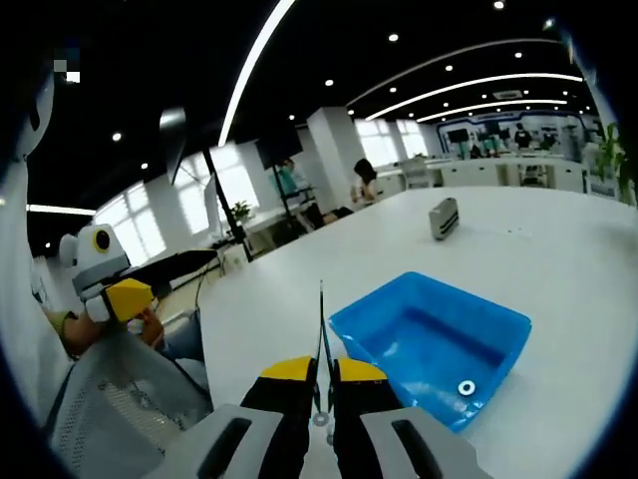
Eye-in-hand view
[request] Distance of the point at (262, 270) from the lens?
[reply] Close to 59 centimeters.
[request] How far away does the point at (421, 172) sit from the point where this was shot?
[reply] Maybe 252 centimeters.
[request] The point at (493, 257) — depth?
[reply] Depth: 27 centimeters.
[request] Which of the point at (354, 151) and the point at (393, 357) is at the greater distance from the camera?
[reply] Farther: the point at (354, 151)
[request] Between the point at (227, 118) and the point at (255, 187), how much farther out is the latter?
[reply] The point at (255, 187) is farther by 170 centimeters.
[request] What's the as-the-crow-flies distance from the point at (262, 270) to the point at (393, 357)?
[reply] It's about 47 centimeters.
